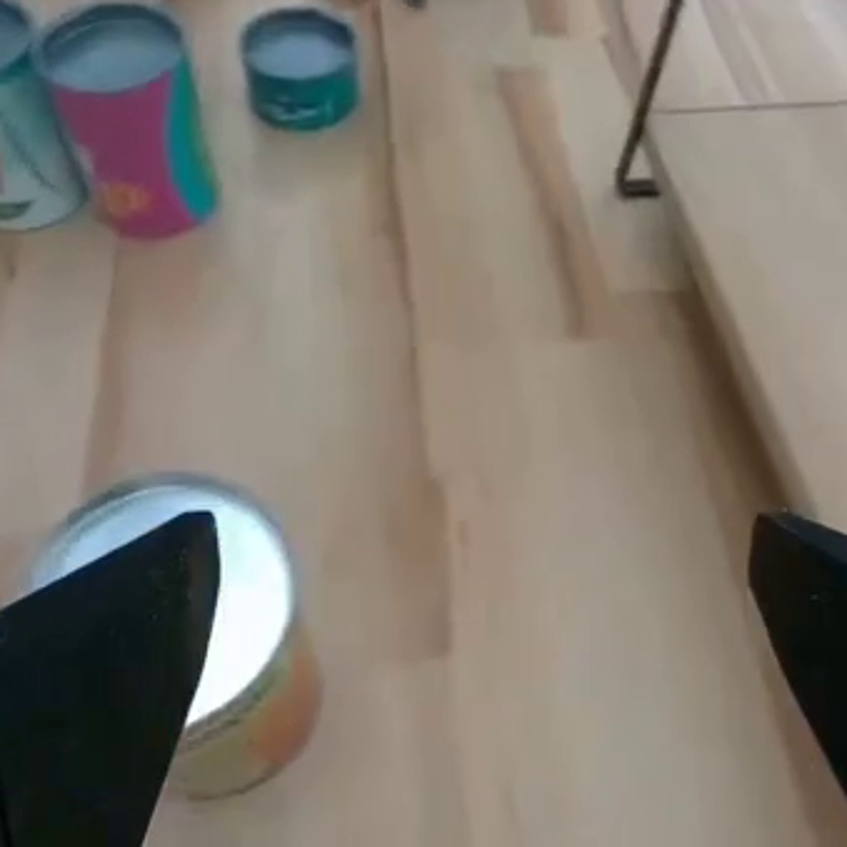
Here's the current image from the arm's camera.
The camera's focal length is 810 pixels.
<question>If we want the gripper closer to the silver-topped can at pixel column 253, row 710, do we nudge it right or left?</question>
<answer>left</answer>
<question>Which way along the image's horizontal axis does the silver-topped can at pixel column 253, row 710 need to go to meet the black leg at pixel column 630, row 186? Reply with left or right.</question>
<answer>right</answer>
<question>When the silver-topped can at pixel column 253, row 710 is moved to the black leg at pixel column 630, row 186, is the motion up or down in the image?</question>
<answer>up</answer>
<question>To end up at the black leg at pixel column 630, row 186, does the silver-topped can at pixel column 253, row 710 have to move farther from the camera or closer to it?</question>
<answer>farther</answer>
